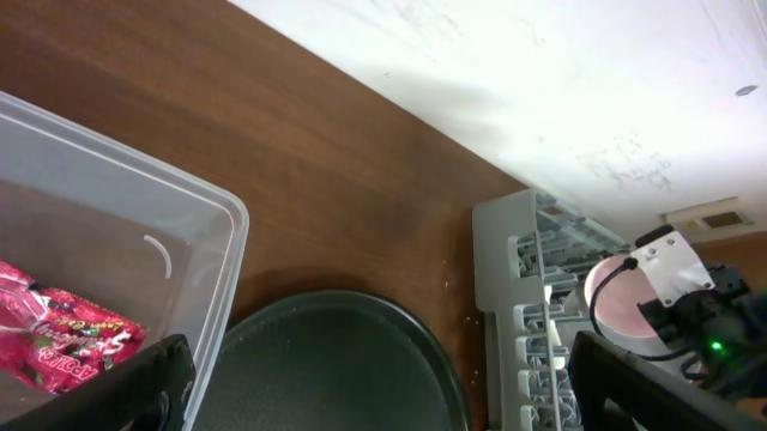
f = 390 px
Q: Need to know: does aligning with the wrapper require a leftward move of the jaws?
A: yep
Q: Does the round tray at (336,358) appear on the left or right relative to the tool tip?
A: left
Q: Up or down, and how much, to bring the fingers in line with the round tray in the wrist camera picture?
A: 22.6 centimeters down
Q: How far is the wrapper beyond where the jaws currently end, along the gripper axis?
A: 12.0 centimeters
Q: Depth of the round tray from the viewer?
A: 38.8 centimeters
